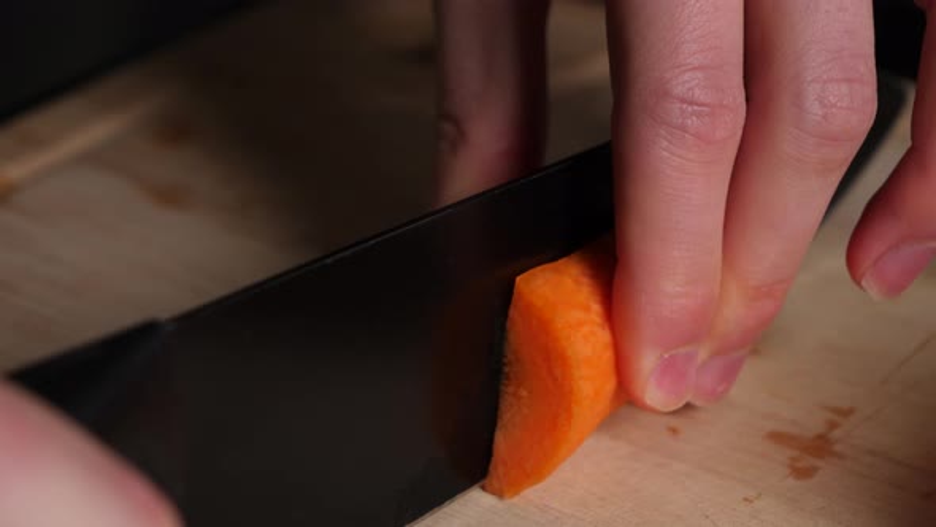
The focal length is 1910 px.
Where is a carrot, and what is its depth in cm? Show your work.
Pixel: (556, 369)
Opposite edges: (517, 492), (590, 245)
Size in the image = √((590 - 517)² + (492 - 245)²) = 258 px
True size ≈ 4.3 cm
Distance from the camera = focal length · true size / size in the image = 1910 · 4.3 / 258 = 31.8 cm
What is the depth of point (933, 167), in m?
0.344
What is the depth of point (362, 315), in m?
0.296
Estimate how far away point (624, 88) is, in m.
0.316
